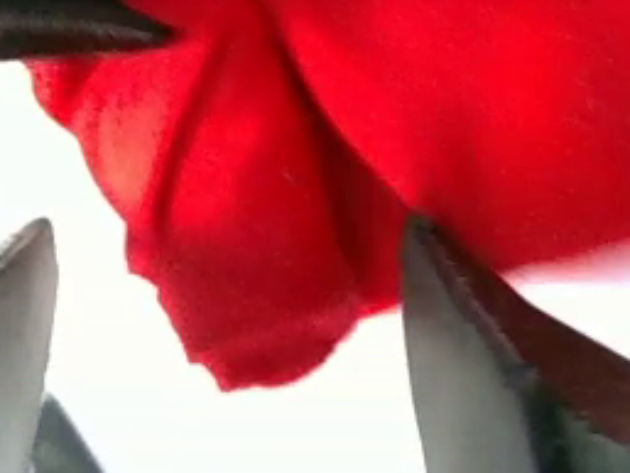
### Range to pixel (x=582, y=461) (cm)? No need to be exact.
Estimated at 7 centimetres.

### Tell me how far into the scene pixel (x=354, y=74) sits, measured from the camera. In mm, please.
The depth is 132 millimetres.

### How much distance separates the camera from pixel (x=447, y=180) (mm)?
Pixel (x=447, y=180) sits about 131 millimetres away.

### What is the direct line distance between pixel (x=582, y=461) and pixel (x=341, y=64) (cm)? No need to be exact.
approx 8 centimetres

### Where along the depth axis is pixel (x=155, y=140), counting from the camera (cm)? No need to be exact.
Roughly 14 centimetres from the viewpoint.

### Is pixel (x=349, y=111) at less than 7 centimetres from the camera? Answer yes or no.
No

